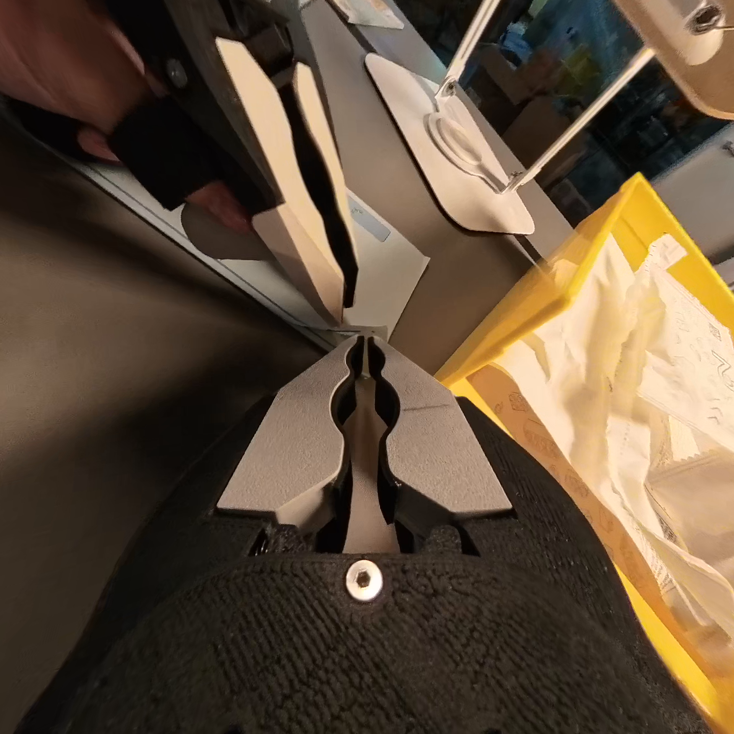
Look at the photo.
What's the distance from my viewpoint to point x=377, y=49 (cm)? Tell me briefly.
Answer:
From where the picture was taken, point x=377, y=49 is about 34.4 centimetres away.
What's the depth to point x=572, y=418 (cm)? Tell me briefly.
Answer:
Along the camera's viewing axis, point x=572, y=418 is 15.1 centimetres out.
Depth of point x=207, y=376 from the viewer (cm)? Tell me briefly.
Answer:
Along the camera's viewing axis, point x=207, y=376 is 13.2 centimetres out.
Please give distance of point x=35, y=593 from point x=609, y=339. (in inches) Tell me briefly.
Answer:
The straight-line distance between point x=35, y=593 and point x=609, y=339 is 10.0 inches.
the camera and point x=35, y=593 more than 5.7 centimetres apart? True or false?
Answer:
True
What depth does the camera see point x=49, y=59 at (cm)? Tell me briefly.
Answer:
The range from the camera to point x=49, y=59 is 8.9 centimetres.
